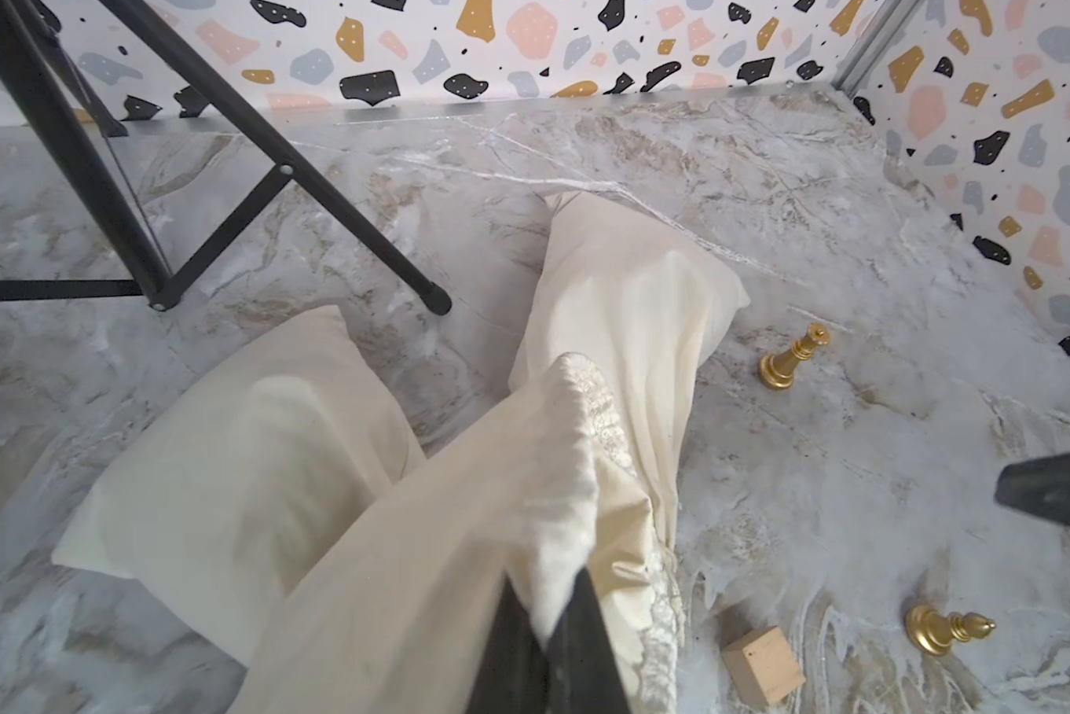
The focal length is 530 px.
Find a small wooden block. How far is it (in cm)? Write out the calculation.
Position in the image: (766, 673)
Edges: (733, 683), (793, 653)
Size in the image = √((793 − 733)² + (683 − 653)²) = 67 px
True size ≈ 3.9 cm
Distance from the camera = focal length × true size / size in the image = 530 × 3.9 / 67 = 30.9 cm
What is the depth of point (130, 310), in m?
0.373
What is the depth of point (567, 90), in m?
0.640
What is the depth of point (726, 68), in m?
0.704
